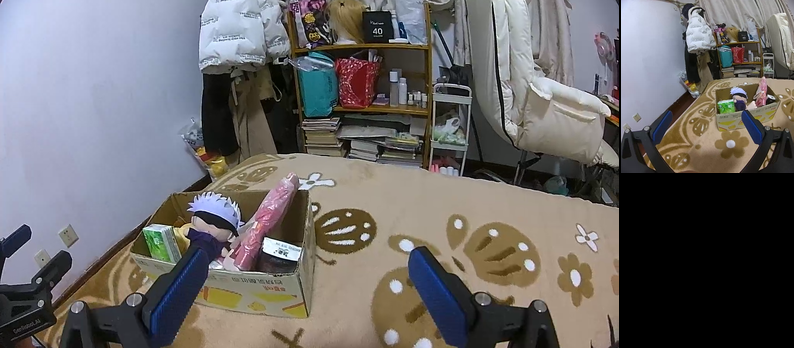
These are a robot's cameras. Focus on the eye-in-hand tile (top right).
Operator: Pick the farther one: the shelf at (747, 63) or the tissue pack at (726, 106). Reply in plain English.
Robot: It would be the shelf.
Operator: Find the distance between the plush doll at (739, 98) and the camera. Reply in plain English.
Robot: The plush doll at (739, 98) sits about 0.298 meters away.
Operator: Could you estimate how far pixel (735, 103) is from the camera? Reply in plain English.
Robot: I'd say 0.290 meters.
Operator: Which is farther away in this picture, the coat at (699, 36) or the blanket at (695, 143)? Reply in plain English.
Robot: The coat.
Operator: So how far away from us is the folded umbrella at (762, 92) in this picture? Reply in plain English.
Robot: Approximately 0.260 meters.
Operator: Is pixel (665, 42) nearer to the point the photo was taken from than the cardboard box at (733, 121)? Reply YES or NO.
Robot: NO.
